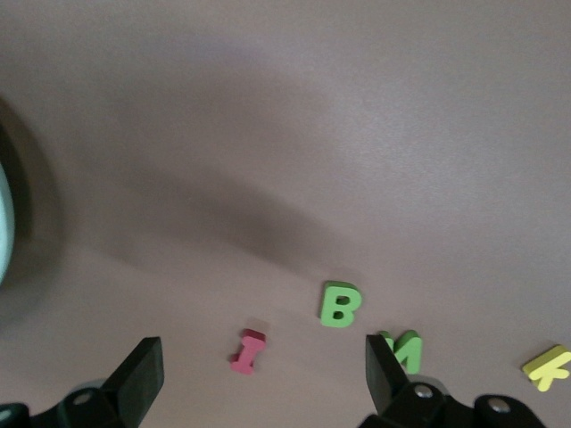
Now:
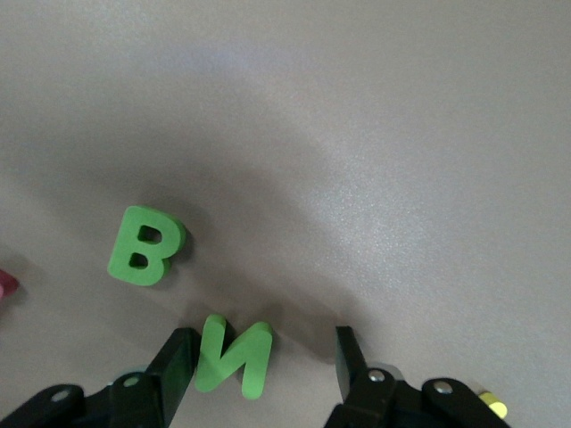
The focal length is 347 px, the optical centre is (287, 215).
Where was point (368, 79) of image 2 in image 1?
[463, 178]
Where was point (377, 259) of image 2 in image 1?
[479, 283]
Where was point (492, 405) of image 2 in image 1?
[563, 354]
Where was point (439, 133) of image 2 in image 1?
[513, 200]
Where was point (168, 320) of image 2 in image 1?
[355, 340]
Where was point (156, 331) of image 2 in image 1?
[349, 347]
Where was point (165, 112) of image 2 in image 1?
[336, 227]
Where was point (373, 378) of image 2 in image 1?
on the gripper
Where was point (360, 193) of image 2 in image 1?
[465, 248]
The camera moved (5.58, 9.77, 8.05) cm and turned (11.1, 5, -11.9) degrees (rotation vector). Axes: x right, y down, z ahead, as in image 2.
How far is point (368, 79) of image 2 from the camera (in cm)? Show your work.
Same point in image 1: (463, 178)
Lens distortion: small
Without the rotation = (463, 178) rotated by (-11.1, -5, 11.9) degrees = (425, 278)
Disparity in y = 278 - 79 = 199 px
Pixels from centre = 278 - 215 = 63 px
Depth = (focal length * move down - pixels from centre * move ahead) / disparity = (347 * 9.77 - 63 * 8.05) / 199 = (3390.19 - 507.15) / 199 = 2883.04 / 199 = 14.5 cm
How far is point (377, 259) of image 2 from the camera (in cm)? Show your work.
Same point in image 1: (479, 283)
Lens distortion: small
Without the rotation = (479, 283) rotated by (-11.1, -5, 11.9) degrees = (428, 389)
Disparity in y = 389 - 259 = 130 px
Pixels from centre = 389 - 215 = 174 px
Depth = (focal length * move down - pixels from centre * move ahead) / disparity = (347 * 9.77 - 174 * 8.05) / 130 = (3390.19 - 1400.7) / 130 = 1989.49 / 130 = 15.3 cm
